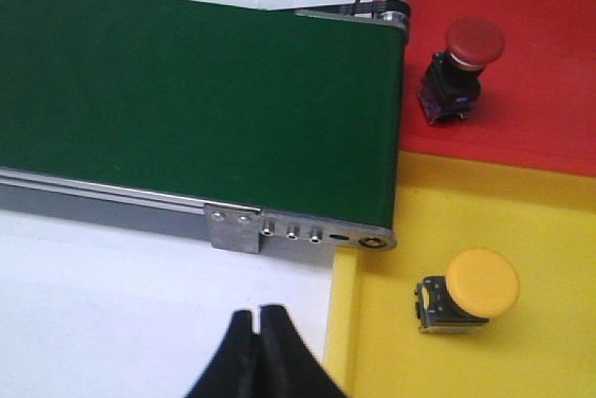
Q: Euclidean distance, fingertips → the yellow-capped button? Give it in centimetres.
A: 19.8 cm
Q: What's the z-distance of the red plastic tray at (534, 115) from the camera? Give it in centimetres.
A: 41.0 cm
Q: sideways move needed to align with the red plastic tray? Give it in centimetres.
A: 21.3 cm to the right
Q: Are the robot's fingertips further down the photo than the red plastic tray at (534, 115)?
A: yes
